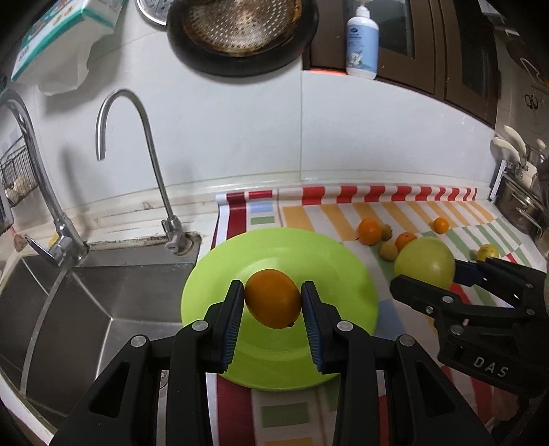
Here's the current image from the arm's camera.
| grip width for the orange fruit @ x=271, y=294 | 1.3 inches. |
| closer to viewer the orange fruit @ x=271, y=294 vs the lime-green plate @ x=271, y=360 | The orange fruit. |
